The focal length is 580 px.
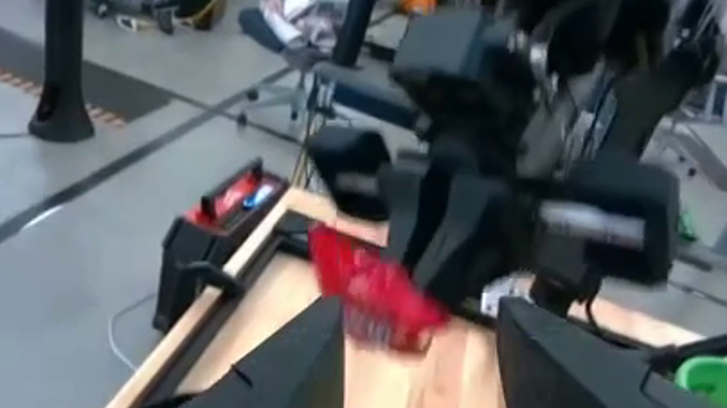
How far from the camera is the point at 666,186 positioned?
238mm

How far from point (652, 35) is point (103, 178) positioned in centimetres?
233.7

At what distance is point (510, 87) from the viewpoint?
255 millimetres

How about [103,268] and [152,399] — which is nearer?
[152,399]

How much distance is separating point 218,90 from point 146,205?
1.38 m

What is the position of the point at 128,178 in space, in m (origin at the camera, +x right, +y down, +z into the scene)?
(-0.957, -0.102, 2.387)

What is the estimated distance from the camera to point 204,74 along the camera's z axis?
142.64 inches

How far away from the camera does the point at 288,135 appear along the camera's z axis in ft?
10.54

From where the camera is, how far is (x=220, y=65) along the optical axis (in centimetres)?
383.5

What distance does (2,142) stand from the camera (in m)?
2.34

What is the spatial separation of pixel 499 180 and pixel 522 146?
0.03m

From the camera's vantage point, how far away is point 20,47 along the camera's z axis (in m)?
3.15

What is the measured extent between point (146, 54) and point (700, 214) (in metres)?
3.53

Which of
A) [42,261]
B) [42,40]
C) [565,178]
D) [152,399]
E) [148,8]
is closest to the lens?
[565,178]

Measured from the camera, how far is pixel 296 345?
82 millimetres

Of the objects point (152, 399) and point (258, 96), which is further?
point (258, 96)

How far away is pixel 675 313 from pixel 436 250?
274.8 cm

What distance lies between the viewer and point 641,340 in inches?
32.13

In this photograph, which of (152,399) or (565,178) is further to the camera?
(152,399)

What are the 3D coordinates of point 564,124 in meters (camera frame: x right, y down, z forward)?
(0.104, -0.041, 0.302)

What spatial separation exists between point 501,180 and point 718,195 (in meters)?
4.21

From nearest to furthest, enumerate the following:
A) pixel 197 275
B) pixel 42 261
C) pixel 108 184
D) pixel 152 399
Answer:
pixel 152 399 < pixel 197 275 < pixel 42 261 < pixel 108 184

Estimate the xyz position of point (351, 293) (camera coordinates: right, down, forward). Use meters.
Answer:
(-0.005, 0.036, 0.233)
